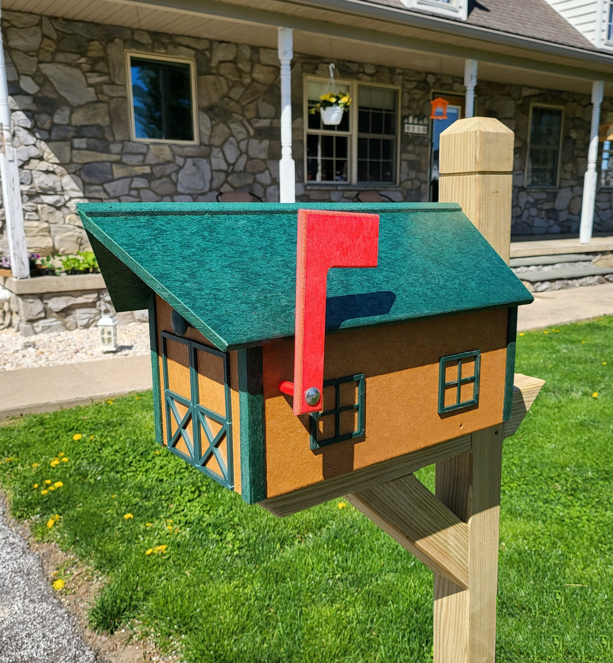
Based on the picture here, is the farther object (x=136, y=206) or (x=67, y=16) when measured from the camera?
(x=67, y=16)

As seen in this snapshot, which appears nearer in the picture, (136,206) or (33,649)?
(136,206)

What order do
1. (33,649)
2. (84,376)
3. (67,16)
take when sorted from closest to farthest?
(33,649) < (84,376) < (67,16)

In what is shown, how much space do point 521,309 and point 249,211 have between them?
7.70 meters

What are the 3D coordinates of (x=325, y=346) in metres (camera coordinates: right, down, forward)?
(0.03, 0.02, 1.02)

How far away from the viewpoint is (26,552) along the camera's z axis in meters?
2.92

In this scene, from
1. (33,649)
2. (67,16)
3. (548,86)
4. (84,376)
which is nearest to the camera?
(33,649)

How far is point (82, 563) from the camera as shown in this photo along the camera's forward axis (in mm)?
2787

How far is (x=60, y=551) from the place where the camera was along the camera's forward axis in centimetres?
290

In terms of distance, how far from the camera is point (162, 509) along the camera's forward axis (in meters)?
3.12

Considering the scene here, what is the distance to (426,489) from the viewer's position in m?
1.38

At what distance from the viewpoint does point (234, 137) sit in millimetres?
8883

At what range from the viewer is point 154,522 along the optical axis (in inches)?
119

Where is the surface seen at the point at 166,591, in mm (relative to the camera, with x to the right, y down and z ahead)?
(-575, 1067, 2535)

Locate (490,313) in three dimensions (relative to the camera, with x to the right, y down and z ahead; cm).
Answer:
(38, -4, 127)

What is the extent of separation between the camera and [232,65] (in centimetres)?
870

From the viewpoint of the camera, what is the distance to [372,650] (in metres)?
2.28

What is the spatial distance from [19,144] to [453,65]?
6999 millimetres

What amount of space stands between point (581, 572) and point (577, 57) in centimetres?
989

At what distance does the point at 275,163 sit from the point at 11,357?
4.90 meters

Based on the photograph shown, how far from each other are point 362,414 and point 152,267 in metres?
0.45

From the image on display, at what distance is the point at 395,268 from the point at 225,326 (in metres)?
0.38

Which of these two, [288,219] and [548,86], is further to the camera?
[548,86]
